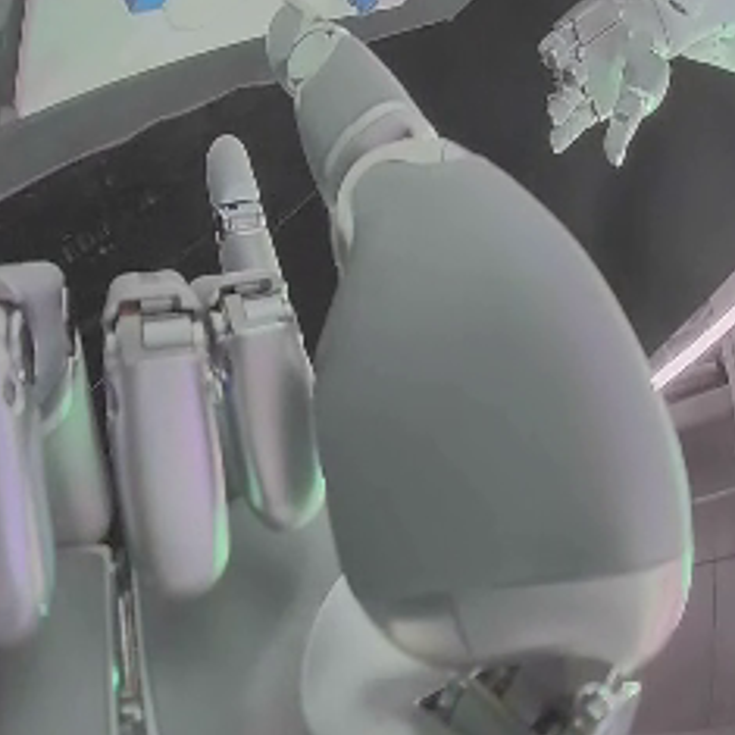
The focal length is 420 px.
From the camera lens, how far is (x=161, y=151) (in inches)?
26.87

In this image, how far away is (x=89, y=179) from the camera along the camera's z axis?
0.579 metres

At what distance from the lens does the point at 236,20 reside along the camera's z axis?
0.615 ft

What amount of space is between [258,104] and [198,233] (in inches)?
12.58

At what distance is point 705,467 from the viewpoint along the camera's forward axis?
2253mm

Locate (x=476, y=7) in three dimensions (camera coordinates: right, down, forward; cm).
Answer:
(24.2, -58.8, 72.2)

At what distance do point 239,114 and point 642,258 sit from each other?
1.133m

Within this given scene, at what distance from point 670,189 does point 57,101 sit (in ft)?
4.217

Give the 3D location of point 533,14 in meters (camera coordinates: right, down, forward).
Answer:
(0.352, -0.553, 0.683)

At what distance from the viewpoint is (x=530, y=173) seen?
0.990 meters

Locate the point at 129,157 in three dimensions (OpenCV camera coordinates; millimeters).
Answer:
(-429, -281, 635)

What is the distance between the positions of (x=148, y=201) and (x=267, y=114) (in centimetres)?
37.0

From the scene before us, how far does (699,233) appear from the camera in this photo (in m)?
0.986

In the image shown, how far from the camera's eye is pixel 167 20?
0.143 m

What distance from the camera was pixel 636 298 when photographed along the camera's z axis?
1.122m

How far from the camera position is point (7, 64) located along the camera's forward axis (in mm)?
100

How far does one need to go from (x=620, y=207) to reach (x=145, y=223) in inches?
45.11

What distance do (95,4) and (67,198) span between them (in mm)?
599
